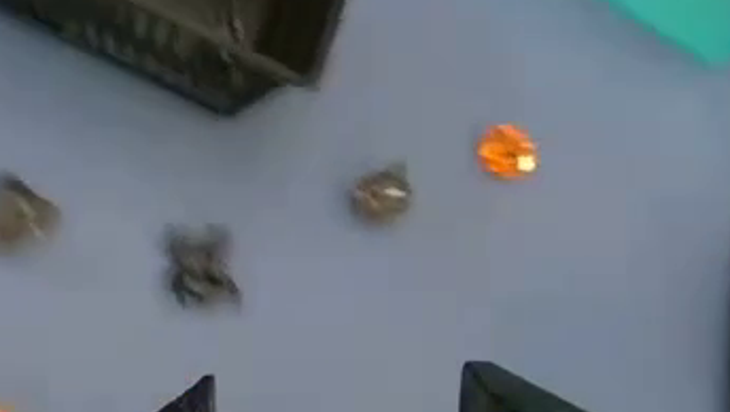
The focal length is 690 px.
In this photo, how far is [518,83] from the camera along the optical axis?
1.152 feet

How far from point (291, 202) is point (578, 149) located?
0.164 m

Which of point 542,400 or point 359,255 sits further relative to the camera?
point 359,255

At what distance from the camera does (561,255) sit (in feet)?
1.056

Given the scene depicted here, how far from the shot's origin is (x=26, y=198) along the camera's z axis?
0.197 metres

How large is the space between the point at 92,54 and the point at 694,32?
1.091 feet

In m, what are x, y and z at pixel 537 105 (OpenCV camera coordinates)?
(0.081, -0.047, 0.353)

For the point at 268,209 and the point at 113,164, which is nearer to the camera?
the point at 113,164

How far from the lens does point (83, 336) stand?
20.0cm

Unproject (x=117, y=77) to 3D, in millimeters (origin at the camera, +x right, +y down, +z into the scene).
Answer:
(-88, -46, 240)

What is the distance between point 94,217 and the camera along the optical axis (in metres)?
0.216

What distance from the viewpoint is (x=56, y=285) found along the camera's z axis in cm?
20.1

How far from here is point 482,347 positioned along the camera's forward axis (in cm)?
27.9

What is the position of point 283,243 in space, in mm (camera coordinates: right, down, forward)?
(-30, 14, 249)

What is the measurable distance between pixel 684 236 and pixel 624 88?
0.277 ft

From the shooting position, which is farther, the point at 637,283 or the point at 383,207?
the point at 637,283

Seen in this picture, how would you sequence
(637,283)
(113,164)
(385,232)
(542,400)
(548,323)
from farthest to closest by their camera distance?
(637,283)
(548,323)
(385,232)
(113,164)
(542,400)

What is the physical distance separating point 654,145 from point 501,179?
115 millimetres

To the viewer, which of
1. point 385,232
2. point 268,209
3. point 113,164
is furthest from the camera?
point 385,232

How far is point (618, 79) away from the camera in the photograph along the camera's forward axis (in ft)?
1.300

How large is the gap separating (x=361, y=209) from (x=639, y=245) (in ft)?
0.513

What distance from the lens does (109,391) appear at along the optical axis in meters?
0.197

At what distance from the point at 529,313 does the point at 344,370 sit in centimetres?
9.5
